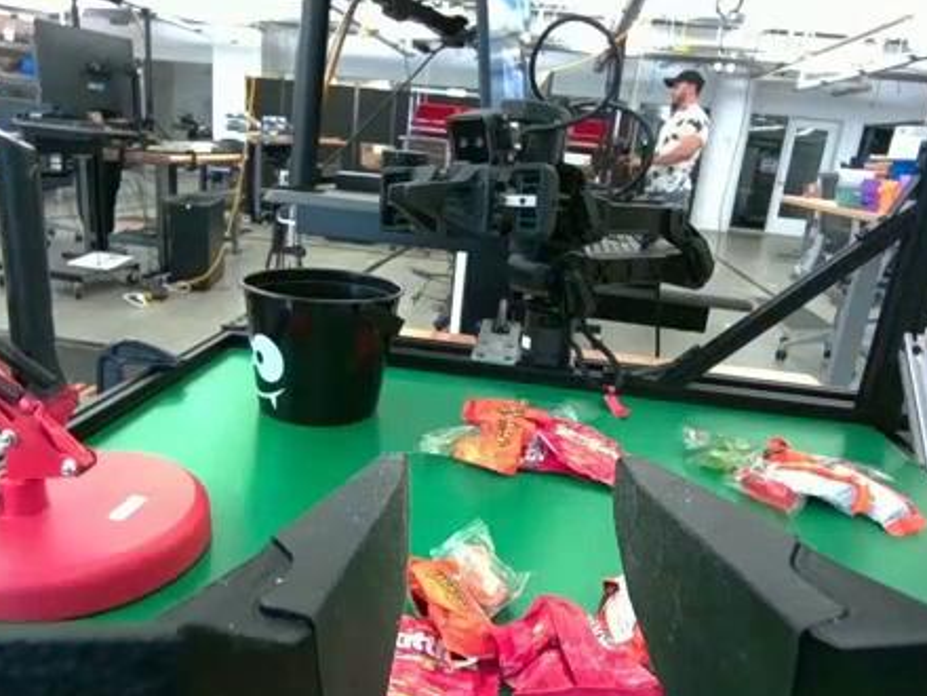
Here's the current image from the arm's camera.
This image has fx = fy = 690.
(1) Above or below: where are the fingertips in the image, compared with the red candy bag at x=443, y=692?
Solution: above
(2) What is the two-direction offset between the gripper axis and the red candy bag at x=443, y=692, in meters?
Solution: left 0.015 m, down 0.190 m
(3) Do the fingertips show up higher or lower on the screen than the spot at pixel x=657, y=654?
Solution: higher
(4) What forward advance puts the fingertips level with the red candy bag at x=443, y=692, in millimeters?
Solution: 144 mm
